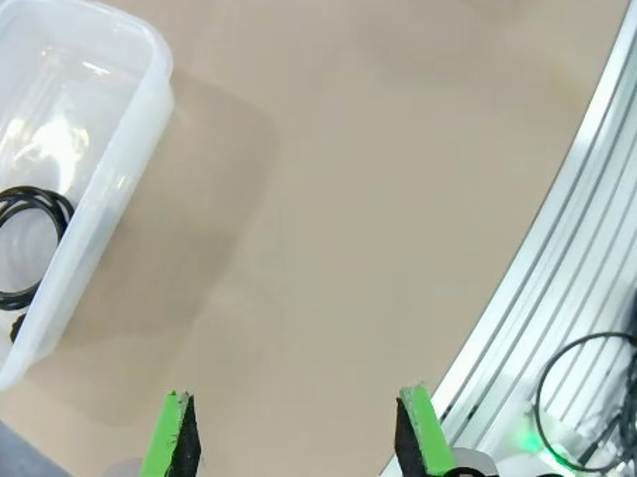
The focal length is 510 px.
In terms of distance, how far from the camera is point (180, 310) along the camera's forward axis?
0.459m

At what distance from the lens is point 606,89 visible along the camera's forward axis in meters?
0.633

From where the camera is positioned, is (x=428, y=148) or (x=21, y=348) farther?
(x=428, y=148)

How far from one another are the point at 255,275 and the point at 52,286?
18.2cm

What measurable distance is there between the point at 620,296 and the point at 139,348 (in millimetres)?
607

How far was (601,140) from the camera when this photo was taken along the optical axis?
2.064ft

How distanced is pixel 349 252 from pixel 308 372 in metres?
0.116

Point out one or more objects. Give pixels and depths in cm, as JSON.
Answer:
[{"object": "bin", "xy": [110, 176], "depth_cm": 36.8}]

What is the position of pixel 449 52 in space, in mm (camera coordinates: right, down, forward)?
(132, -189, 485)

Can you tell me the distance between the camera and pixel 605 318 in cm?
61.1

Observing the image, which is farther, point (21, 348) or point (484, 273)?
point (484, 273)

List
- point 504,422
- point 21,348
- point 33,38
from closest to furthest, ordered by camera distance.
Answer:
point 21,348 < point 33,38 < point 504,422

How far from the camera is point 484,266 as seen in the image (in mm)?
466

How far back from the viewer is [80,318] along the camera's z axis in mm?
456

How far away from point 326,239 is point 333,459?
20.6 centimetres

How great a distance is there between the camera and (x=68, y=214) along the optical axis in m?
0.450

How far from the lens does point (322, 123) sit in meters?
0.477

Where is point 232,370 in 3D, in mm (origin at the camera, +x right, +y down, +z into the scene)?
(-79, 121, 455)
